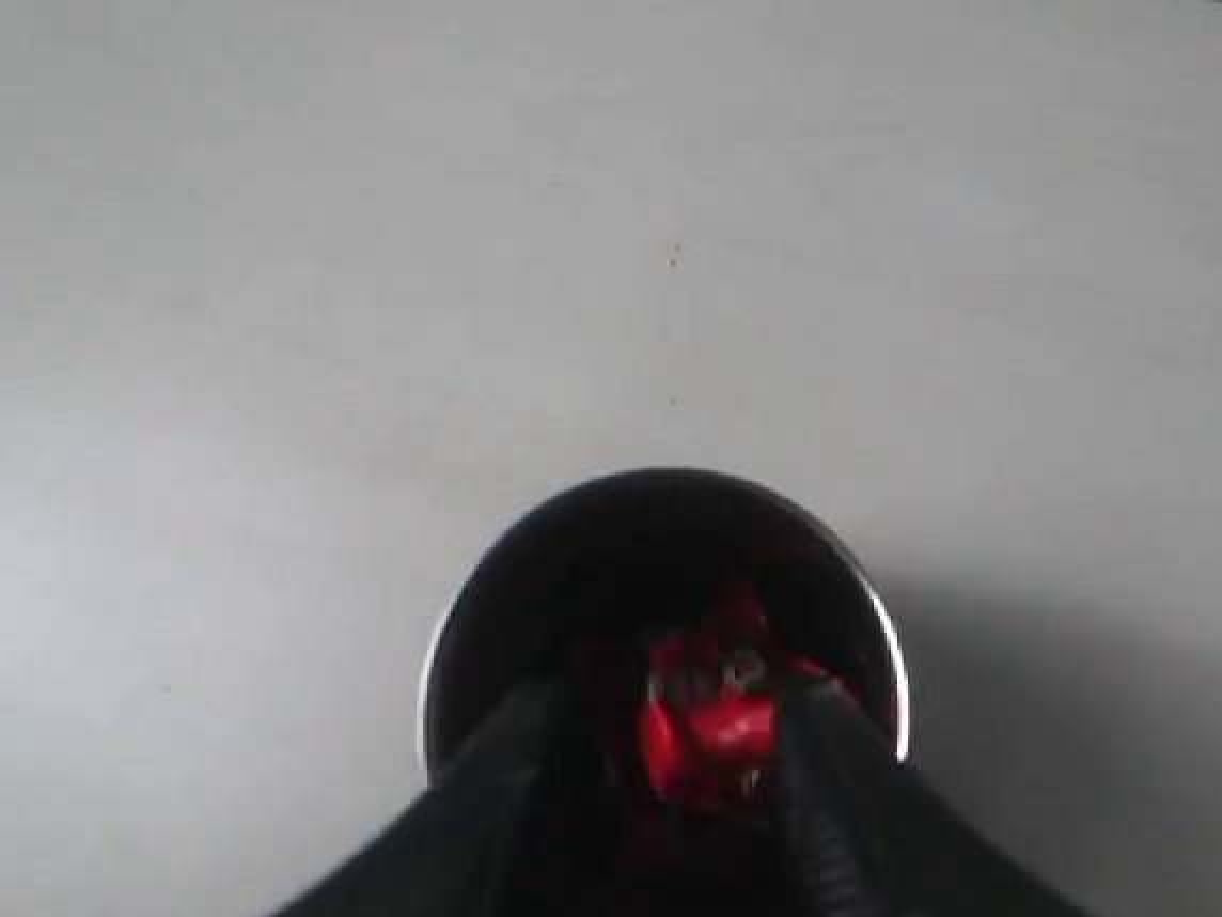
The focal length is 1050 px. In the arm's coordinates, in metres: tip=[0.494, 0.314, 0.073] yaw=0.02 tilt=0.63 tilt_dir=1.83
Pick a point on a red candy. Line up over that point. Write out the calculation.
Red candy: at (716, 729)
Spot straight below the gripper: (719, 746)
Gap right in the image ≈ 0.000 m
Gap up in the image ≈ 0.002 m
Image right, in the arm's axes = (cos(yaw), sin(yaw)) = (cos(0.02), sin(0.02)) = (1.000, 0.020)
Image up, in the arm's axes = (-sin(yaw), cos(yaw)) = (-0.020, 1.000)
Move = gap right * image right + gap up * image up = 0.000 * (1.000, 0.020) + 0.002 * (-0.020, 1.000) = (0.000, 0.002) m
Target = tip + move = (0.494, 0.314) + (0.000, 0.002) = (0.494, 0.316) m
Distance to move = sqrt(0.000^2 + 0.002^2) = 0.002 m
Lined up before the move (within 0.02 m)? 0.002 < 0.02, so yes
